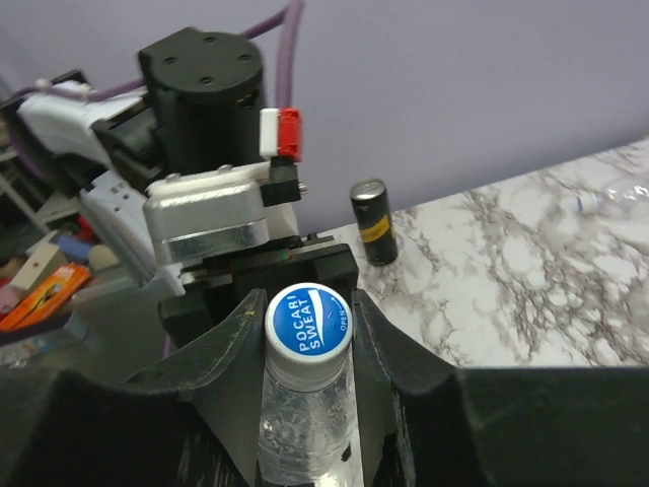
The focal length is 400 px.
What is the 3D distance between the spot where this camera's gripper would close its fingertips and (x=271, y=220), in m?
0.05

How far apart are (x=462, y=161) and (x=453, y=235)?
17.0cm

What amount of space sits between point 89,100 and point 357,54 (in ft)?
1.36

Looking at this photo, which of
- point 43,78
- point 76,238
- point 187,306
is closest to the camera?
point 187,306

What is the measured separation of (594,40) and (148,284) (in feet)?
3.03

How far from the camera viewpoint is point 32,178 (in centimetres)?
230.6

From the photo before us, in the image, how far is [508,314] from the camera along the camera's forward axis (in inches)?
21.19

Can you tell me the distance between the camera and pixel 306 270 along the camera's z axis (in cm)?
20.0

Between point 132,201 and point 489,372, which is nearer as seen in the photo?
point 489,372

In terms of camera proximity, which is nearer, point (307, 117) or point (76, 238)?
point (307, 117)

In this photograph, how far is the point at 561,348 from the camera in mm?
483

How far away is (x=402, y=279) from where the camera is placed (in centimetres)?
63.9

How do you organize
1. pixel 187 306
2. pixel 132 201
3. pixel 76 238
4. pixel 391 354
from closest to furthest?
pixel 391 354 < pixel 187 306 < pixel 132 201 < pixel 76 238

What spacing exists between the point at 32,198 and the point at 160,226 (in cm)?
279.0

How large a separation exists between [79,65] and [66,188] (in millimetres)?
261

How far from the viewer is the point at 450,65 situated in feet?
2.12

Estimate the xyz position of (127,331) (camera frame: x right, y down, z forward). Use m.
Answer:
(-0.367, 0.157, 0.726)

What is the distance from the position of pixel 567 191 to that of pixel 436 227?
23.1cm

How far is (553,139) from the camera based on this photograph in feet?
2.47

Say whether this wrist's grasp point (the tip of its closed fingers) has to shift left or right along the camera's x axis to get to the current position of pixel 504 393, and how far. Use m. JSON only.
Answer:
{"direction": "right", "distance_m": 0.021}

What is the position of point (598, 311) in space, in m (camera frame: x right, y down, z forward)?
(0.348, 0.085, 0.504)

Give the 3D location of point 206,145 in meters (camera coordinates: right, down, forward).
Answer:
(-0.064, -0.053, 0.210)

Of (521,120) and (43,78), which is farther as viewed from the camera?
(521,120)

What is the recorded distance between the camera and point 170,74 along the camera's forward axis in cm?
19.3

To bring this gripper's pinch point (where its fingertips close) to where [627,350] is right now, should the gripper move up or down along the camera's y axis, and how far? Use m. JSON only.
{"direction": "down", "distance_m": 0.103}

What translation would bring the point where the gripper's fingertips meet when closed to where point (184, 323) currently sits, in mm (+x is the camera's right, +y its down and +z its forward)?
(-59, 16, 32)

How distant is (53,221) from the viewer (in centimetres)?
223.0
